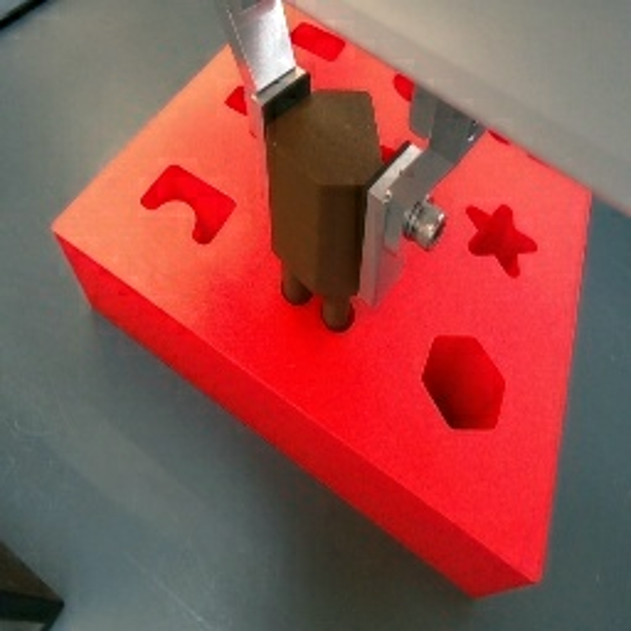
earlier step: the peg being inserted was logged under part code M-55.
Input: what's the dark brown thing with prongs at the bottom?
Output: it's a faceted peg piece held between the gripper's metal fingers.
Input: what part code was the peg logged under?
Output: the peg was logged under part code M-55.
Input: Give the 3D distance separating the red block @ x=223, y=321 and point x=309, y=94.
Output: roughly 7.5 cm
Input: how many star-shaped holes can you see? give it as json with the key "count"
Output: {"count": 1}
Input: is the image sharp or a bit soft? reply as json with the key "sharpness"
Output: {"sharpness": "a bit soft"}
